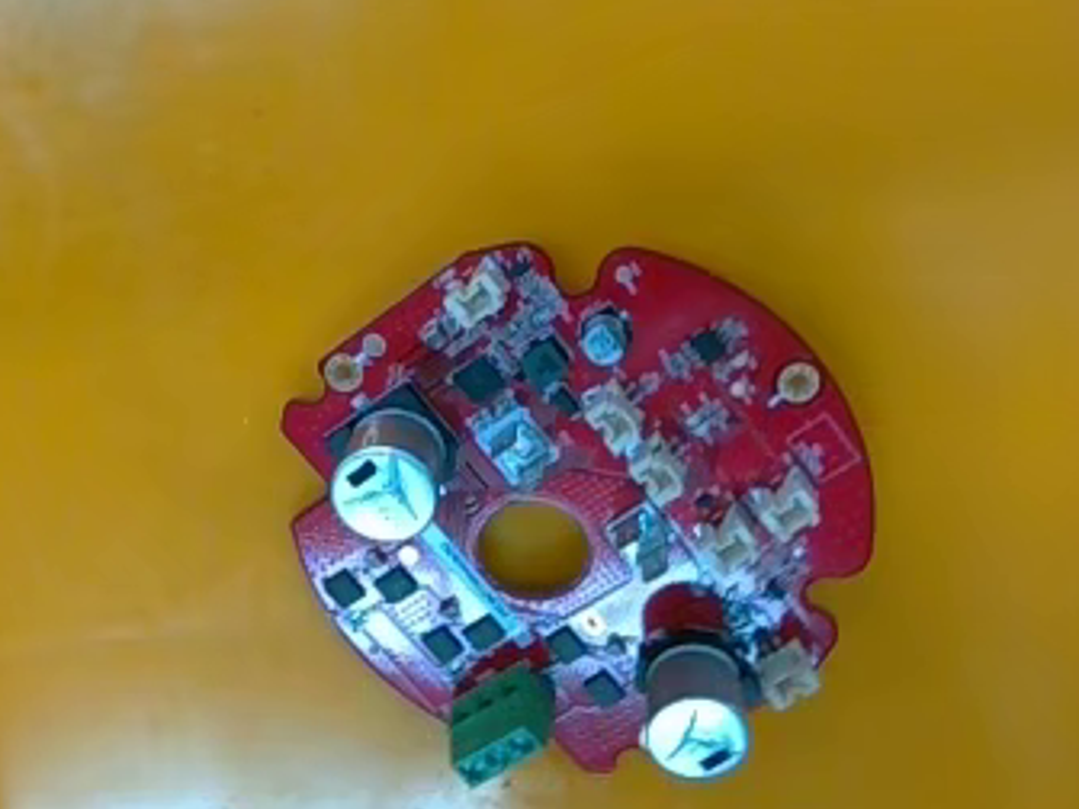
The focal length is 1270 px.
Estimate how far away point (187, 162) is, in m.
0.19
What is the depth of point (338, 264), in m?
0.20
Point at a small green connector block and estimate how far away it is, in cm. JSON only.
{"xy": [499, 723], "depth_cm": 20.5}
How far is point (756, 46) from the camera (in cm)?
18.8
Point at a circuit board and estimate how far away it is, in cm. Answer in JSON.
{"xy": [692, 447], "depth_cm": 19.3}
